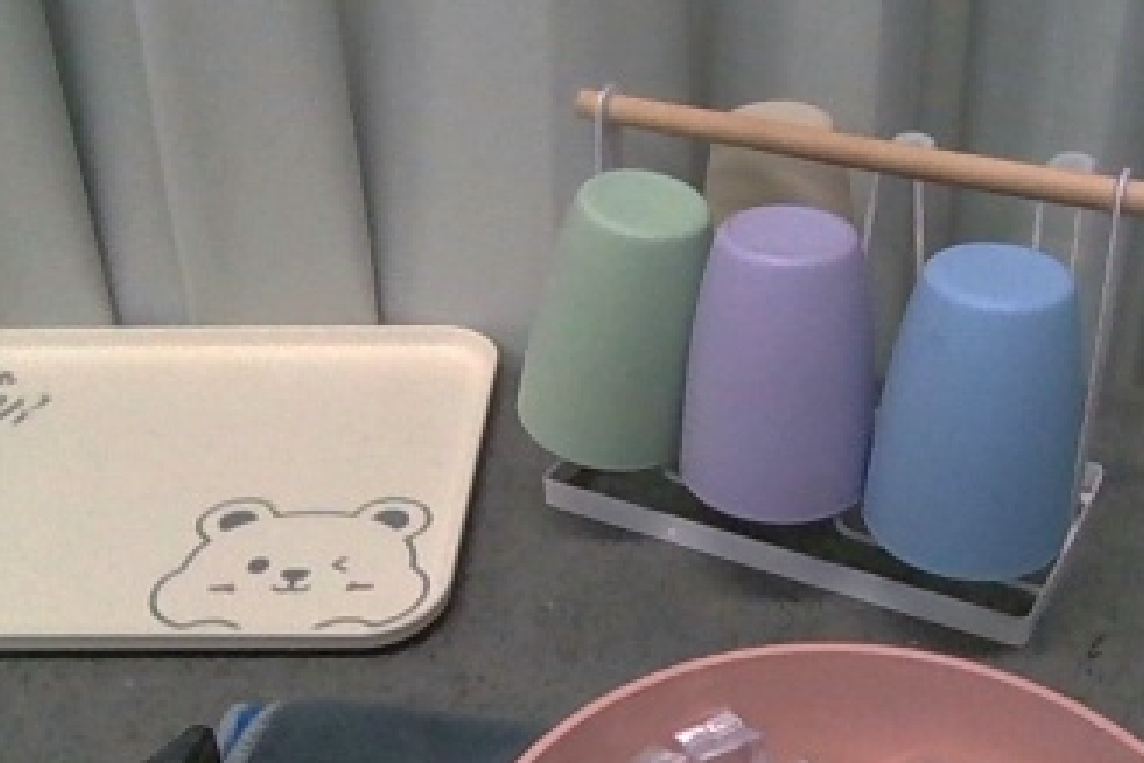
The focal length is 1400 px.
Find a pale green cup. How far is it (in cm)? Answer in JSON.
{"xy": [610, 330], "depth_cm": 55.1}
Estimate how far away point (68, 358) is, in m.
0.772
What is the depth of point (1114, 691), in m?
0.541
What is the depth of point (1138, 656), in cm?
56.0
